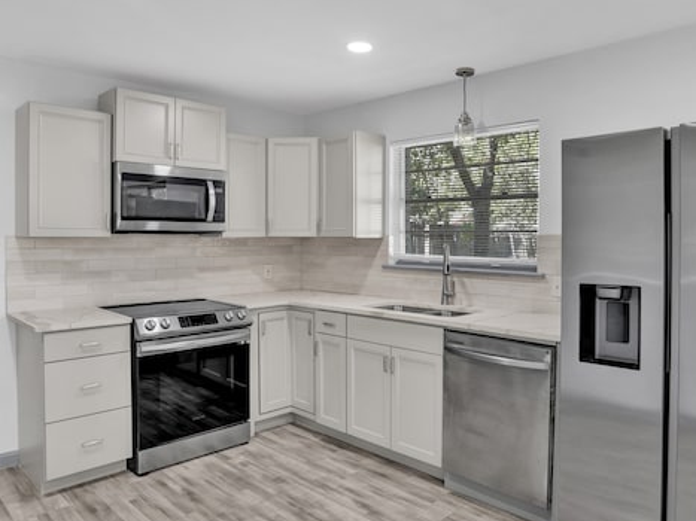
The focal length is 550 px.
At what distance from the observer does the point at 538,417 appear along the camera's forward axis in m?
2.62

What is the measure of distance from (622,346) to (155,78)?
3227 mm

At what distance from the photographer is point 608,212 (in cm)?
216

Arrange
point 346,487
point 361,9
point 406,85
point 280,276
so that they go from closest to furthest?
point 361,9 < point 346,487 < point 406,85 < point 280,276

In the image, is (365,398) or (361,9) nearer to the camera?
(361,9)

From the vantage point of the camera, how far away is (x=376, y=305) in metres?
3.84

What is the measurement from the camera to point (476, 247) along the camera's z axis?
148 inches

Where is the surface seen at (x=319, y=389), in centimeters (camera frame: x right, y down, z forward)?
(-19, 87, 381)

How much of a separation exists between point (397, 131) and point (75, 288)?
2491 mm

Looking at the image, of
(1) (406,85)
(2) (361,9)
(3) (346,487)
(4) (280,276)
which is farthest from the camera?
(4) (280,276)

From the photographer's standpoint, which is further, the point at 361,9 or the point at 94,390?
the point at 94,390

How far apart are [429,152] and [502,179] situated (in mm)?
655

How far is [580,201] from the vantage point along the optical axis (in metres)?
2.24

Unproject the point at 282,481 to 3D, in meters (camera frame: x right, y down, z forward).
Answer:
(-0.37, 1.24, 3.17)

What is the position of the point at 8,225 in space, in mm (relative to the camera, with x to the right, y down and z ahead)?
(-2037, -214, 3333)

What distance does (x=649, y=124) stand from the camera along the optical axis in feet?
9.39

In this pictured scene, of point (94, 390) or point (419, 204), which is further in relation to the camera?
point (419, 204)

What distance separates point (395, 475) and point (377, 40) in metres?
2.47

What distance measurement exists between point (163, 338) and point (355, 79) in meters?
2.10

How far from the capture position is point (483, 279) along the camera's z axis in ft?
11.8

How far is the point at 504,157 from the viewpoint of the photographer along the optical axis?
357cm

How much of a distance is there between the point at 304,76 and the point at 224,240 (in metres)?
1.48

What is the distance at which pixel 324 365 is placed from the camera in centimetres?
378
